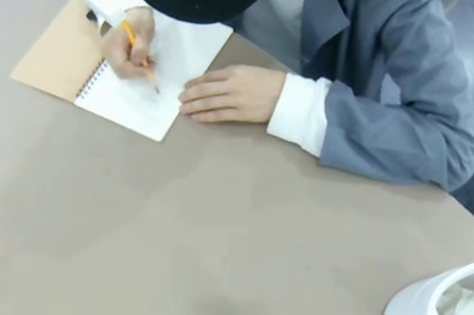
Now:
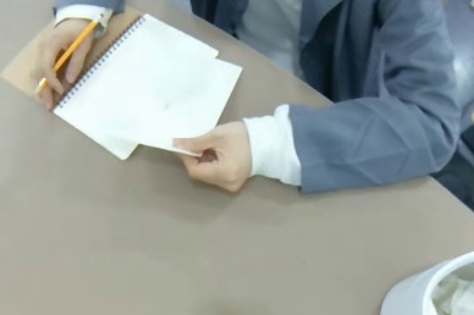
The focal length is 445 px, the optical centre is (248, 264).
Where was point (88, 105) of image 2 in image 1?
[92, 101]
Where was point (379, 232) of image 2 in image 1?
[384, 238]
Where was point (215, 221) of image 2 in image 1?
[219, 223]
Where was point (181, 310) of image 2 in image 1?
[182, 312]
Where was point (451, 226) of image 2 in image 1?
[456, 234]
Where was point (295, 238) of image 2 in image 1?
[299, 242]
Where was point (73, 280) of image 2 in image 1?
[74, 279]
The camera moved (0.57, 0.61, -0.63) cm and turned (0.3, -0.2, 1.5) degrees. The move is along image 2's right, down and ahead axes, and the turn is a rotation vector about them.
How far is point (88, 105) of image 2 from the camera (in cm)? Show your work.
In image 1: (92, 101)
Lens distortion: too large to triangulate
Depth ≈ 57.0 cm
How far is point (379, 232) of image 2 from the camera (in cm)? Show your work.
In image 1: (384, 238)
Lens distortion: small
With the camera's turn undone = (384, 238) rotated by (-0.3, 0.2, -1.5) degrees = (385, 237)
Disparity in x = 385 − 379 = 6 px, too small to triangulate
Depth ≈ 55.1 cm
